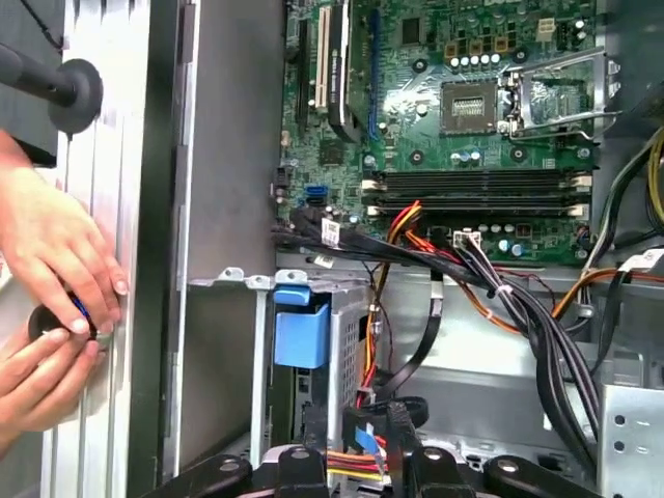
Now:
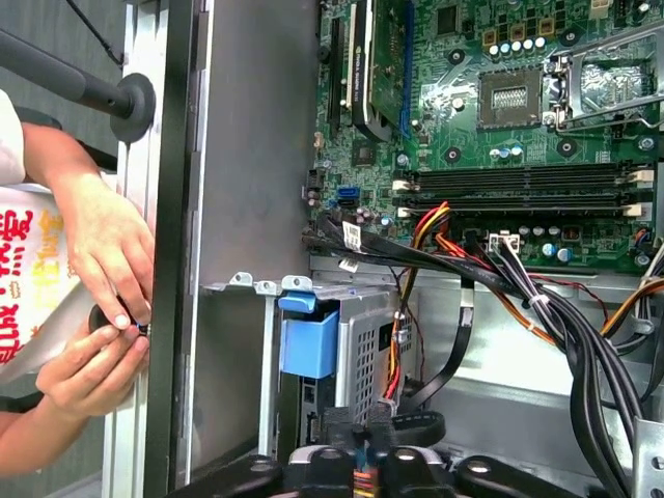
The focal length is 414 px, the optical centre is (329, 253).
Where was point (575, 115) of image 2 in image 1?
[526, 125]
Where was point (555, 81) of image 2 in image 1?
[508, 94]
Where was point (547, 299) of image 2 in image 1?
[510, 289]
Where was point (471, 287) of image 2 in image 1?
[440, 280]
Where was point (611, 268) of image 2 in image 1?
[556, 261]
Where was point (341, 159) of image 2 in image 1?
[309, 158]
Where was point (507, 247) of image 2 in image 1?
[472, 243]
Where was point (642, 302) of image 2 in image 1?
[583, 290]
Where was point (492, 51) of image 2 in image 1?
[453, 63]
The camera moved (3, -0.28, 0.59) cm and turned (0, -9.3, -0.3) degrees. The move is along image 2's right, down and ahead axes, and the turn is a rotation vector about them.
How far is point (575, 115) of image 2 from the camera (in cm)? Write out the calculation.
In image 1: (526, 125)
Lens distortion: small
With the camera's turn undone = (526, 125) rotated by (0, 9.3, 0.3) degrees = (617, 114)
Shift in x = 617 - 575 = 42 px
Pixels from centre = 617 - 329 = 288 px
Depth = (focal length · move right - pixels from centre · move ahead) / shift = (414 · 3 - 288 · 0.59) / 42 = (1242 - 169.92) / 42 = 1072.08 / 42 = 25.5 cm
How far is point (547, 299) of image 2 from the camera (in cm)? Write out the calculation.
In image 1: (510, 289)
Lens distortion: small
With the camera's turn undone = (510, 289) rotated by (0, 9.3, 0.3) degrees = (597, 294)
Shift in x = 597 - 547 = 50 px
Pixels from centre = 597 - 329 = 268 px
Depth = (focal length · move right - pixels from centre · move ahead) / shift = (414 · 3 - 268 · 0.59) / 50 = (1242 - 158.12) / 50 = 1083.88 / 50 = 21.7 cm
